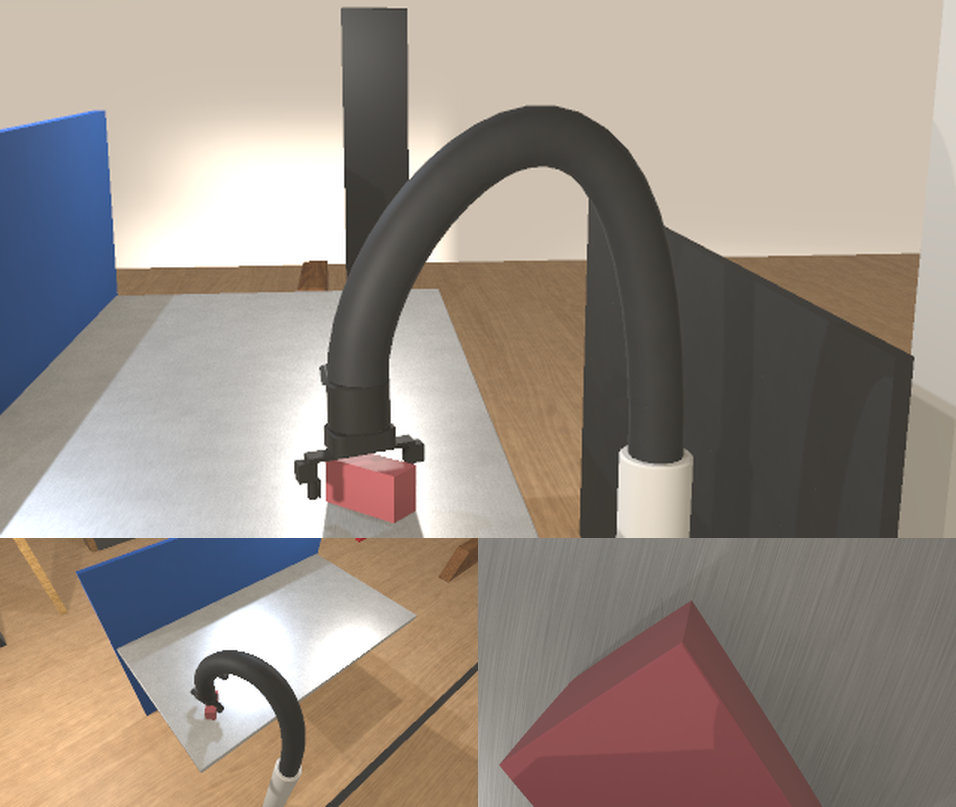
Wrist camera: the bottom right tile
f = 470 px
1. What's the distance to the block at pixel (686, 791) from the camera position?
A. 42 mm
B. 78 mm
B
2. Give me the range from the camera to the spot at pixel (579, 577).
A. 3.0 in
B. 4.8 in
B
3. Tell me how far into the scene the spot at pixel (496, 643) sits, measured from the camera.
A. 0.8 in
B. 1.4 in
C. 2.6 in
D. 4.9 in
D
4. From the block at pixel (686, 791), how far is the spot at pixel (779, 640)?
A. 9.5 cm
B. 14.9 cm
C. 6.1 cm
C
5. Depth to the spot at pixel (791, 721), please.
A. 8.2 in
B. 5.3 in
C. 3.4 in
B
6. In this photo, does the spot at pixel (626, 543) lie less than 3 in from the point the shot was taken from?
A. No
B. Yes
A
